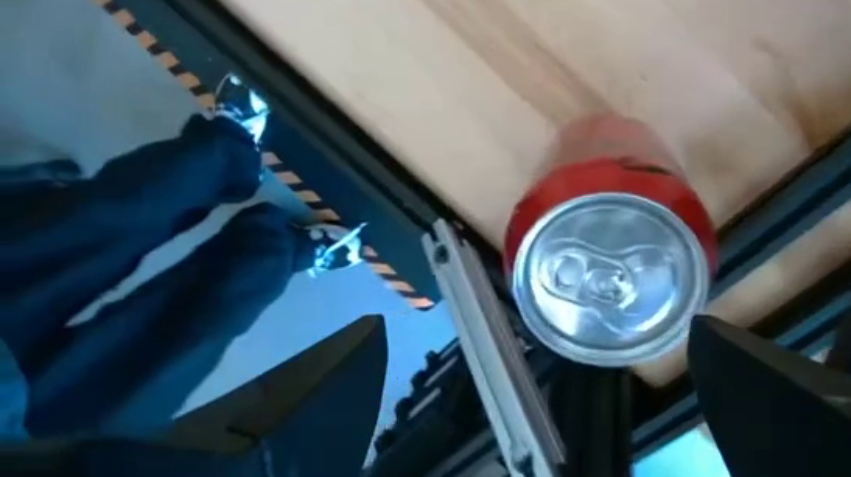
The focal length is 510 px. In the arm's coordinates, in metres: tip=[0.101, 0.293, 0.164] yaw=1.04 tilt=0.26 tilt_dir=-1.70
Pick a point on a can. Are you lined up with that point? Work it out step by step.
Can: pixel (610, 233)
Going straight down, the gripper lands at: (568, 261)
Offset right in the image ≈ 0.011 m
Offset up in the image ≈ 0.009 m
Image right, in the arm's axes = (cos(yaw), sin(yaw)) = (cos(1.04), sin(1.04)) = (0.506, 0.862)
Image up, in the arm's axes = (-sin(yaw), cos(yaw)) = (-0.862, 0.506)
Move = offset right × image right + offset up × image up = 0.011 × (0.506, 0.862) + 0.009 × (-0.862, 0.506) = (-0.002, 0.014) m
Goal = tip + move = (0.101, 0.293) + (-0.002, 0.014) = (0.099, 0.307) m
Distance to move = √((-0.002)² + 0.014²) = 0.014 m
Lined up (within 0.02 m)? 0.014 < 0.02, so yes
